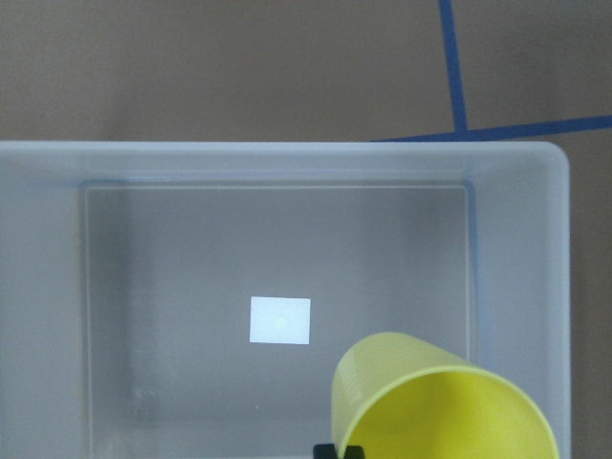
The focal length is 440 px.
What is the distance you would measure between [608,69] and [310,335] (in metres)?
0.311

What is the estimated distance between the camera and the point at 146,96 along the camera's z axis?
329 mm

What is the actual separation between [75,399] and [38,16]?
0.926 ft

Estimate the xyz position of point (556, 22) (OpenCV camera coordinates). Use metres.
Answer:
(0.193, -0.163, 0.343)

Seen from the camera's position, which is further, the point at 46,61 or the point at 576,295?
the point at 576,295

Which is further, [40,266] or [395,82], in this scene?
[395,82]

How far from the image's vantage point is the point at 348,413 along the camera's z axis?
0.588 ft

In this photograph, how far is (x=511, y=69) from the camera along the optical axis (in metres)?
0.342

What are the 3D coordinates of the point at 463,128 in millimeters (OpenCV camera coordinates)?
(120, -79, 341)

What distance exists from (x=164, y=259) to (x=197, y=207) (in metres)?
0.046

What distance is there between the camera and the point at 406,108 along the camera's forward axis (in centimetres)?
33.8

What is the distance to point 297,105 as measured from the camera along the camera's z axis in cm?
33.4

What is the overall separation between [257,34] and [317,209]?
0.138 m

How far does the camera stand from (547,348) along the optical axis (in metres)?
0.256

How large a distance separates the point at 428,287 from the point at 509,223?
7.7 centimetres

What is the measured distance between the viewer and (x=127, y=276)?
1.081 feet

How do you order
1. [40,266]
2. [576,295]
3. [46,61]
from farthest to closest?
[576,295], [46,61], [40,266]

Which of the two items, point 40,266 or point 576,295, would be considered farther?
point 576,295

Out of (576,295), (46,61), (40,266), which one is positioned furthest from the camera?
(576,295)

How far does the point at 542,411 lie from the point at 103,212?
12.58 inches

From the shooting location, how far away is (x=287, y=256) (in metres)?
0.334

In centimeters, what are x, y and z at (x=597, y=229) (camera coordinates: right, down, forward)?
(22.7, -0.2, 34.7)

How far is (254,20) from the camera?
332mm
